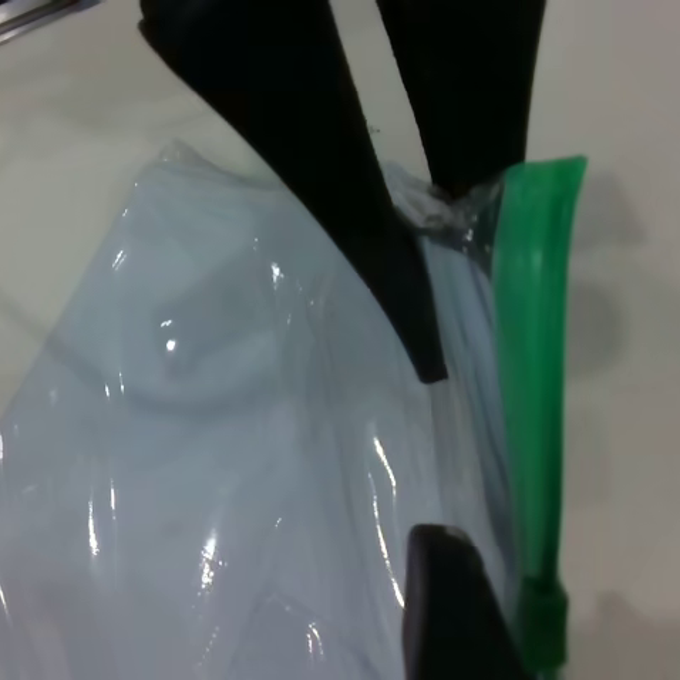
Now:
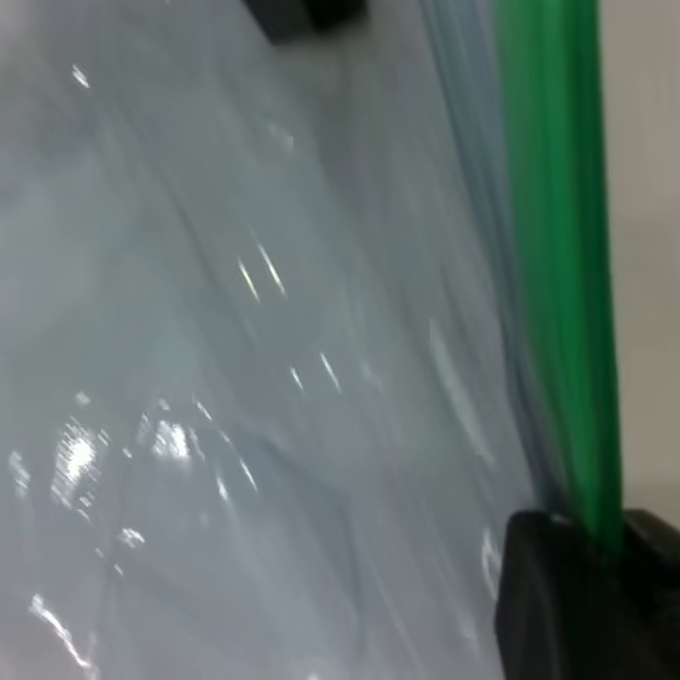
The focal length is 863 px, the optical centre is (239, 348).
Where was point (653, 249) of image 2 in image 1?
out of view
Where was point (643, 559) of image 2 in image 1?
on the gripper
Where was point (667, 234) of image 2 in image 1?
out of view
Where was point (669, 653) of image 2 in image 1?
on the gripper
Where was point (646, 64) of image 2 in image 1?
out of view
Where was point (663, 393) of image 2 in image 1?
out of view
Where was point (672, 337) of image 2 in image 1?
out of view
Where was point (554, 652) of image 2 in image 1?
on the gripper
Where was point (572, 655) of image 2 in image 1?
on the gripper
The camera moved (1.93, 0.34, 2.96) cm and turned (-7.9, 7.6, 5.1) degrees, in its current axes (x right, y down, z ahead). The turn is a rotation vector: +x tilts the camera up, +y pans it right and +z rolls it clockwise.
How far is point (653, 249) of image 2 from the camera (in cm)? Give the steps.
In image 1: out of view, so can't triangulate
Estimated depth ≈ 22.0 cm
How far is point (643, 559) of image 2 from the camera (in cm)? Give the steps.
In image 1: it moves with the camera, so can't triangulate
Estimated depth ≈ 11.6 cm
